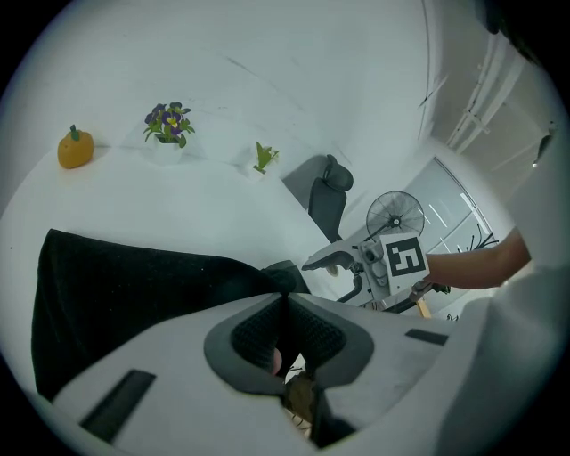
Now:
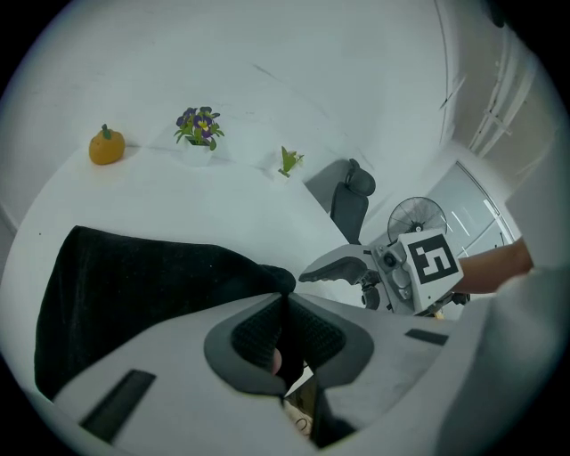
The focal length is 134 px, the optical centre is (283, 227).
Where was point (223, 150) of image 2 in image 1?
[195, 147]
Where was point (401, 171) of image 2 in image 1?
[378, 166]
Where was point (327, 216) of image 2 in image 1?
[305, 213]
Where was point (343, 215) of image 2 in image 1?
[321, 210]
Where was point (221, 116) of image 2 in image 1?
[191, 111]
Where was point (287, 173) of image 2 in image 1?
[262, 169]
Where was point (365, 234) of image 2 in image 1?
[344, 228]
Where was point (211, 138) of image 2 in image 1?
[181, 135]
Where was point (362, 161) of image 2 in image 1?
[339, 157]
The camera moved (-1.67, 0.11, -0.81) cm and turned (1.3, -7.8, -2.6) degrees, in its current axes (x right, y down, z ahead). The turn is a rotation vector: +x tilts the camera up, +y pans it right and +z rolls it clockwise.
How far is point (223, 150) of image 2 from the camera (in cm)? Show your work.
In image 1: (195, 147)
Lens distortion: too large to triangulate
Depth by eye: about 40.1 cm
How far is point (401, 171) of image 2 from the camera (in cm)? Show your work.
In image 1: (378, 166)
Lens distortion: too large to triangulate
Depth by eye: about 112.2 cm
